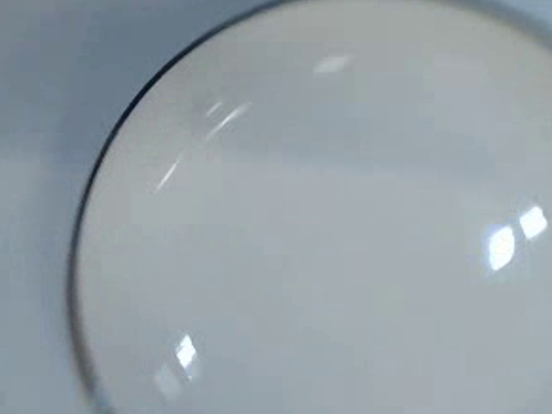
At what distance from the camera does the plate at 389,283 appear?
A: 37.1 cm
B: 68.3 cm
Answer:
A: 37.1 cm
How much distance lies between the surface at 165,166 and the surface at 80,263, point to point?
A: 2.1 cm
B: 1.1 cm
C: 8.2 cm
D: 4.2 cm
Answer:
D: 4.2 cm
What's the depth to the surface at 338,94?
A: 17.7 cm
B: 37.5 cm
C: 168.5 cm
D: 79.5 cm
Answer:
B: 37.5 cm
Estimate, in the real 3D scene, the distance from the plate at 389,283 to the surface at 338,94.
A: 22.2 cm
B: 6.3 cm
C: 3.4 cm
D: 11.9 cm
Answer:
B: 6.3 cm
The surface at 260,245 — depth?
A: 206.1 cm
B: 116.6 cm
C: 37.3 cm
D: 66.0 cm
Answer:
C: 37.3 cm
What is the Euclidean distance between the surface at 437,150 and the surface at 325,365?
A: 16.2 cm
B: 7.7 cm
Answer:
B: 7.7 cm
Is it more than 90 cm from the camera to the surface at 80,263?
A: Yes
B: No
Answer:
B: No
